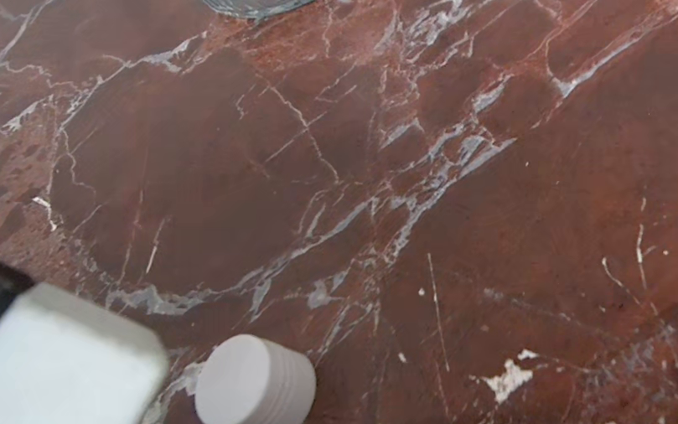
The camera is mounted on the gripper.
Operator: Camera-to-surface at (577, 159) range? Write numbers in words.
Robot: Sixteen centimetres.
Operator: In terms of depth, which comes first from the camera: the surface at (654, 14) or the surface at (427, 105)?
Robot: The surface at (654, 14).
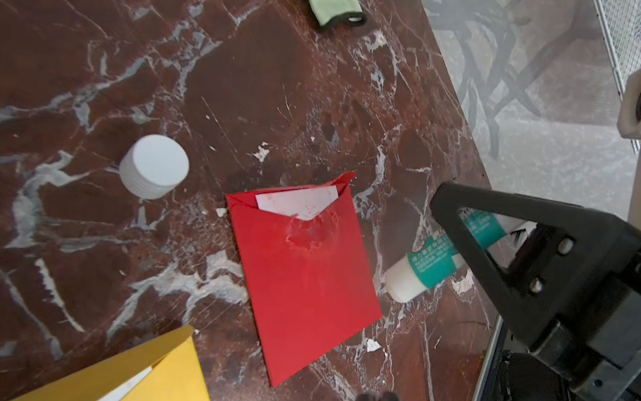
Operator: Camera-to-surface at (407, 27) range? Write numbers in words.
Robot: Forty-five centimetres.
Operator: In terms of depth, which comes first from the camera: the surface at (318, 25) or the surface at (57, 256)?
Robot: The surface at (57, 256).
